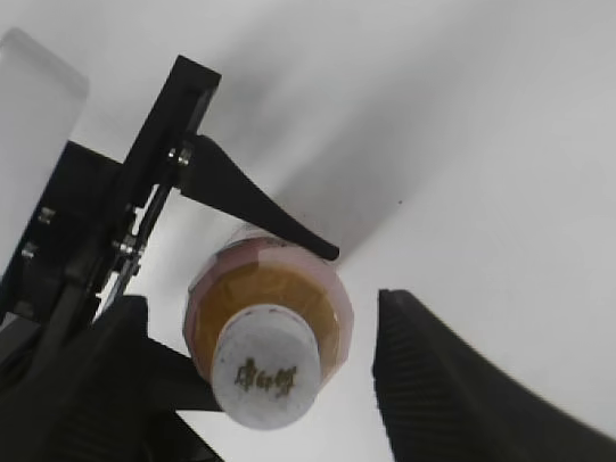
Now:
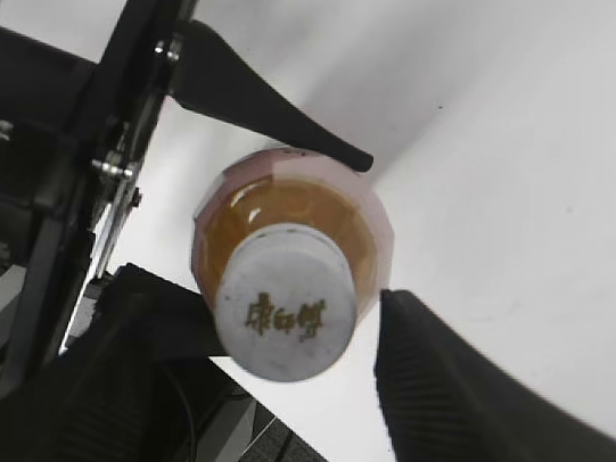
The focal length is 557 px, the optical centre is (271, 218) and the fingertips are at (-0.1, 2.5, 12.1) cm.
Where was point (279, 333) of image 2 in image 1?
[260, 390]
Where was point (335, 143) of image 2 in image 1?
[309, 237]
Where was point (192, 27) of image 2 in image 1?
[200, 139]
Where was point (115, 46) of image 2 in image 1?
[137, 150]
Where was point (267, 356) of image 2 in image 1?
[249, 408]
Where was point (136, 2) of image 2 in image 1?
[155, 117]
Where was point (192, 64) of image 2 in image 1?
[198, 169]
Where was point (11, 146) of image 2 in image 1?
[50, 228]
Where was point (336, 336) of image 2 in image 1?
[304, 395]
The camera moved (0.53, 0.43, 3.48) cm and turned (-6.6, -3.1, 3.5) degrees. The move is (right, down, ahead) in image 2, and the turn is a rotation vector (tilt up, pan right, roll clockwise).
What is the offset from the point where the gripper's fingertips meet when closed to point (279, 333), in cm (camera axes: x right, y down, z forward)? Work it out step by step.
Match in image 1: (260, 390)
Lens distortion: small, but the parallax is too slight for a reliable depth
Depth ≈ 10.4 cm
Right of the camera = (x − centre x) × depth / focal length = (279 − 271) × 10.4 / 557 = 0.1 cm
Down from the camera = (y − centre y) × depth / focal length = (333 − 218) × 10.4 / 557 = 2.1 cm
From the fingertips = (right, down, depth) − fingertips = (0.1, 2.1, 10.4) − (-0.1, 2.5, 12.1) = (0.2, -0.4, -1.7) cm
Between the fingers? maybe
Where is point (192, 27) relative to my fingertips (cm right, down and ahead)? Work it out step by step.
Match in image 1: (200, 139)
Lens distortion: small
Corrected for the turn = (200, 139) rotated by (6.6, 3.1, -3.5) degrees = (222, 77)
Parallax in y = 77 − 27 = 50 px
Pixels from centre = 77 − 218 = -141 px
Depth = (focal length × move down − pixels from centre × move ahead) / parallax = (557 × 0.43 − (-141) × 3.48) / 50 = (239.51 − (-490.68)) / 50 = 730.19 / 50 = 14.6 cm
Right of the camera = (x − centre x) × depth / focal length = (192 − 271) × 14.6 / 557 = -2.1 cm
Down from the camera = (y − centre y) × depth / focal length = (27 − 218) × 14.6 / 557 = -5.0 cm
From the fingertips = (right, down, depth) − fingertips = (-2.1, -5.0, 14.6) − (-0.1, 2.5, 12.1) = (-2.0, -7.5, 2.5) cm
Between the fingers? no
